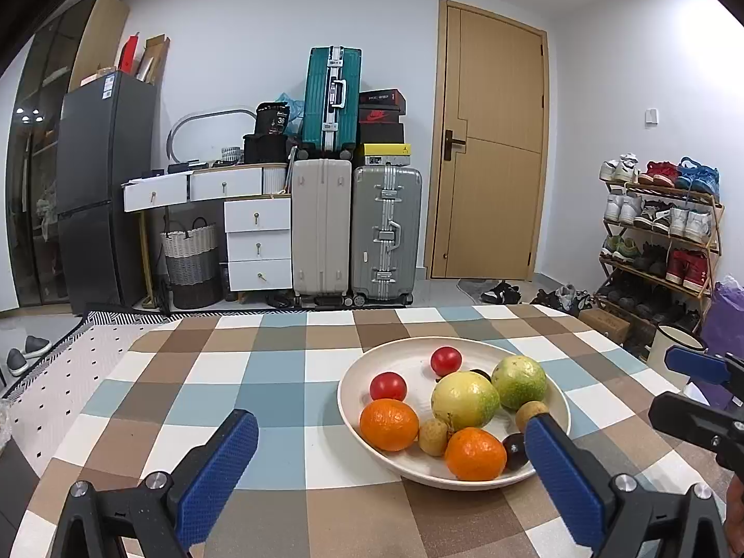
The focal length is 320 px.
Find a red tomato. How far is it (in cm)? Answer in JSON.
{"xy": [388, 384], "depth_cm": 26.2}
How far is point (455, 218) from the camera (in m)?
2.133
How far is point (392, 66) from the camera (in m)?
1.615
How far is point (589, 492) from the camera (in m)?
0.061
